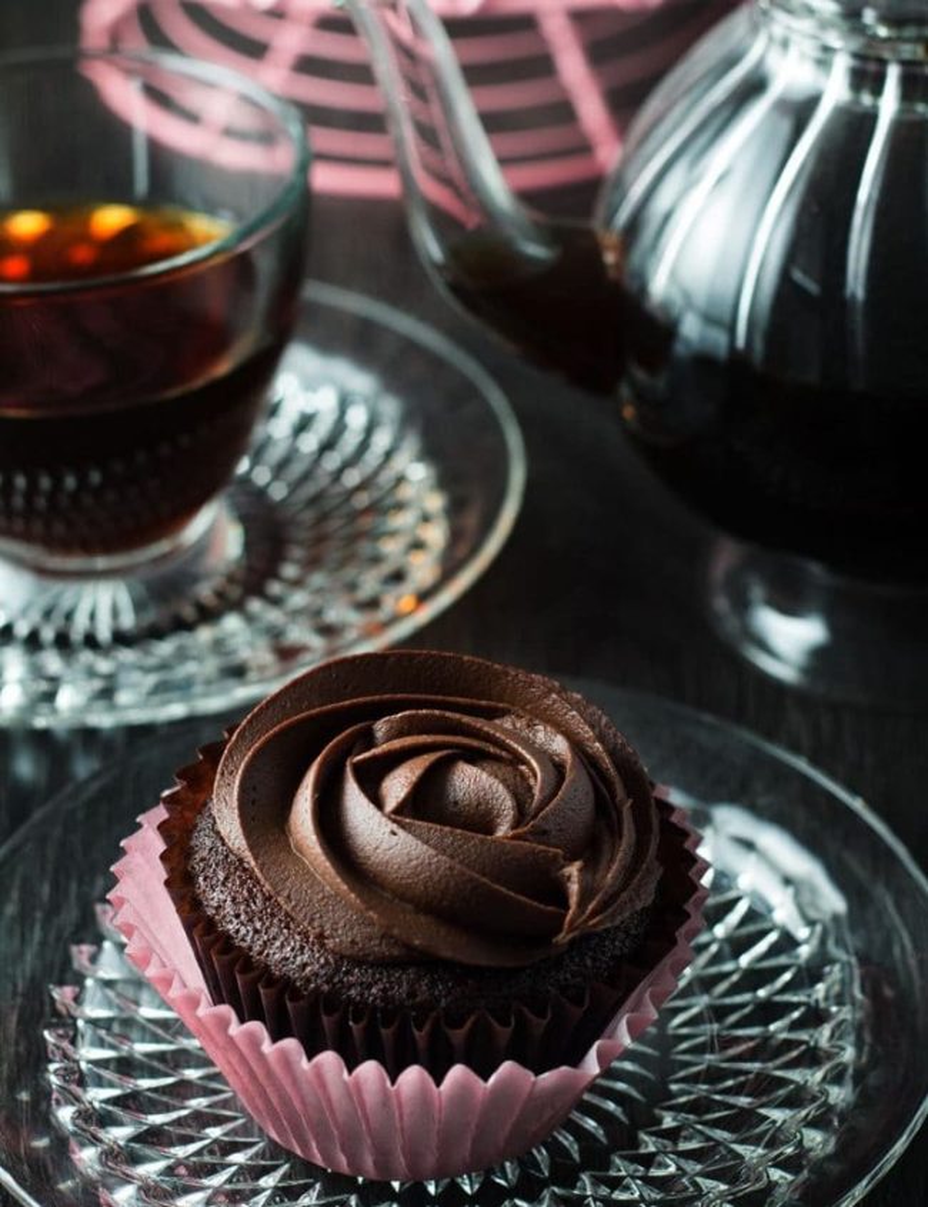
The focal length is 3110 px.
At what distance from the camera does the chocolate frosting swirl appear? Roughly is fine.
about 38cm
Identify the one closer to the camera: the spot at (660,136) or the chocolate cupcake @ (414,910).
the chocolate cupcake @ (414,910)
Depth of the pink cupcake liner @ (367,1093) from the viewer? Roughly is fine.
about 37cm
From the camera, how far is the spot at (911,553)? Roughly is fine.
about 45cm
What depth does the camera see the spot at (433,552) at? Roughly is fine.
about 49cm
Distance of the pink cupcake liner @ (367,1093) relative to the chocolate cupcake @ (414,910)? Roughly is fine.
about 2cm
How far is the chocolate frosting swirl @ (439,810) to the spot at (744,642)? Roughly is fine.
about 11cm
